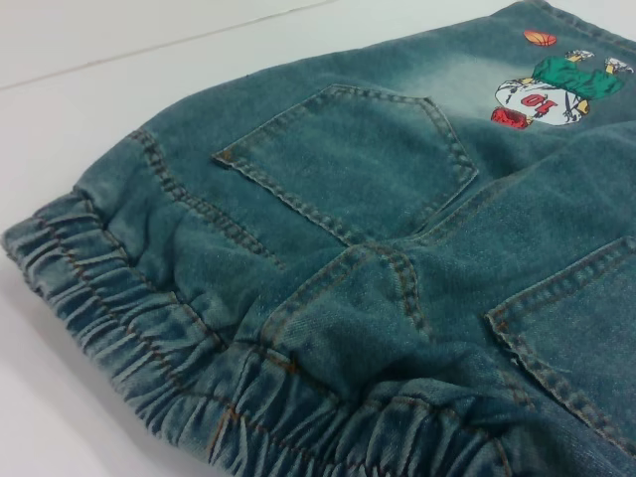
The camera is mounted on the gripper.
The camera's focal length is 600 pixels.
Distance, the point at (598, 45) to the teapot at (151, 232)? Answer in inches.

No teapot in view

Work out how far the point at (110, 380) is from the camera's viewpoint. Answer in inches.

Around 9.2 inches

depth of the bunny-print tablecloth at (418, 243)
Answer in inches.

Bunny-print tablecloth not visible

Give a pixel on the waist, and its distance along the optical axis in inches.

(150, 349), 9.5 inches

